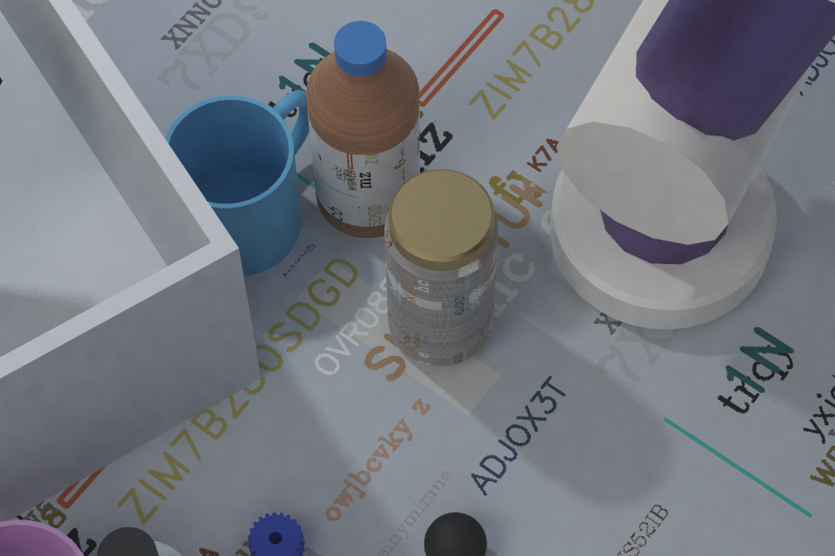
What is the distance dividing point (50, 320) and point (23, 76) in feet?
0.602

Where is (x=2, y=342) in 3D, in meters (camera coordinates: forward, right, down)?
(1.305, -0.258, 0.040)

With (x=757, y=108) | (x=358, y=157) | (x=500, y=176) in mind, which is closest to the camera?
(x=757, y=108)

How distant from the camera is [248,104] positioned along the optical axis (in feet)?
4.226

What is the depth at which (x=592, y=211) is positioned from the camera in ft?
4.296

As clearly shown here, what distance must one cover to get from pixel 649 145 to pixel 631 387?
20.3cm

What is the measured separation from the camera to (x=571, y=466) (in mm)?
1268

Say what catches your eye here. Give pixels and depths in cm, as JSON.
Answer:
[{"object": "ball", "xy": [455, 536], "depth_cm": 120.9}, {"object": "bottle", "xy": [362, 129], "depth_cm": 123.1}]

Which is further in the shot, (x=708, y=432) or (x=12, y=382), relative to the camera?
(x=708, y=432)

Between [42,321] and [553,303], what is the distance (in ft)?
1.051

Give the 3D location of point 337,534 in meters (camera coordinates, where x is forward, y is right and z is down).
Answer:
(1.249, -0.048, 0.153)

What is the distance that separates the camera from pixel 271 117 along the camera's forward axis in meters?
1.285

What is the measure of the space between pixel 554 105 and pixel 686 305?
0.601ft

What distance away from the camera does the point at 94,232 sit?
1.341 metres

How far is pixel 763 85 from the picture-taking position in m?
1.091

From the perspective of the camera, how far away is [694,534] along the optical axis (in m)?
1.248

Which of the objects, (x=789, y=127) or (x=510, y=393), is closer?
(x=510, y=393)

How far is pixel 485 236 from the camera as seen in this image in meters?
1.182
